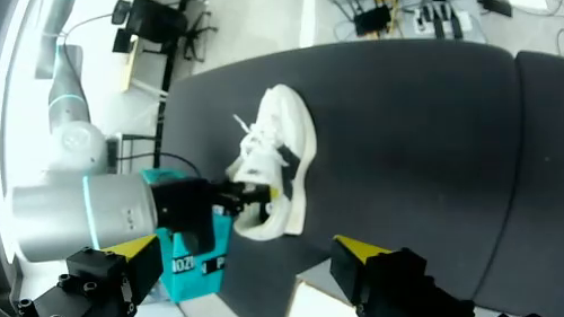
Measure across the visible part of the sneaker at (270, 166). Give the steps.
Actual size ≈ 27.7 cm
Opposite edges: (260, 239), (282, 85)
Size in pixels = √((282 - 260)² + (239 - 85)²) = 156 px
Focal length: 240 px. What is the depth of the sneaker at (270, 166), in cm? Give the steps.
Depth = focal length · actual size / size in pixels = 240 · 27.7 / 156 = 42.6 cm
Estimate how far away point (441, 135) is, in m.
0.24
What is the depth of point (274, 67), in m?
0.51
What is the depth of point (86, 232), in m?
0.21
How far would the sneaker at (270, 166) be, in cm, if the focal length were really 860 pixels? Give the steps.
Depth = focal length · actual size / size in pixels = 860 · 27.7 / 156 = 152.7 cm
